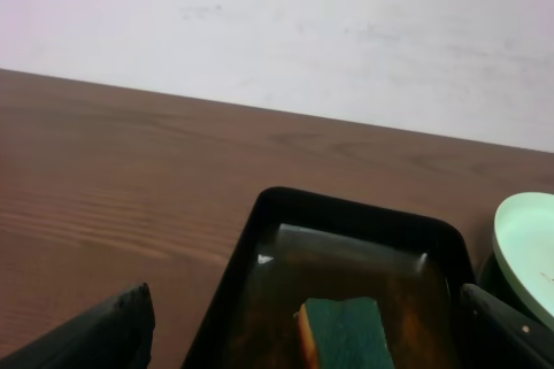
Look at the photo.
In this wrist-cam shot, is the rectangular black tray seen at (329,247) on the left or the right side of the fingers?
Right
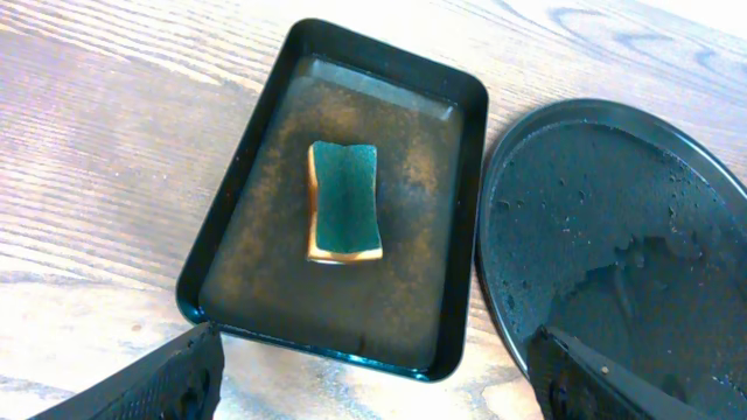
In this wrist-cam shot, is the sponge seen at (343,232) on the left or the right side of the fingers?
Left
